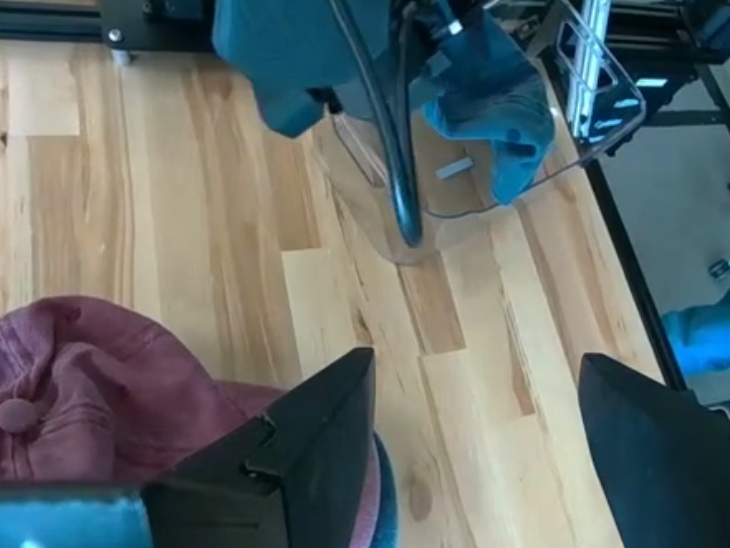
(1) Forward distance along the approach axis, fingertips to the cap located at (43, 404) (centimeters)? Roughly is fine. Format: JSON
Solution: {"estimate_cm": 13}
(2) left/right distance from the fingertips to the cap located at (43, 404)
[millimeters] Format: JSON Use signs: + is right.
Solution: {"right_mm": -205}
